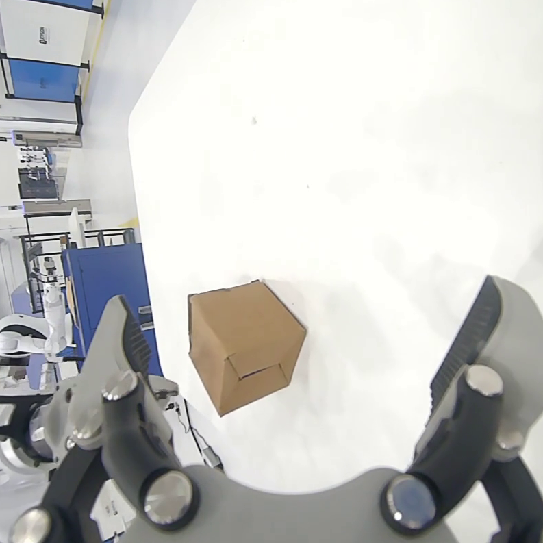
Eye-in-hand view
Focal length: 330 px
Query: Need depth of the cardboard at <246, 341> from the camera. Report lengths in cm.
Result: 27.8 cm
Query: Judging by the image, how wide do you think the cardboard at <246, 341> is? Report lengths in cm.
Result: 10.7 cm
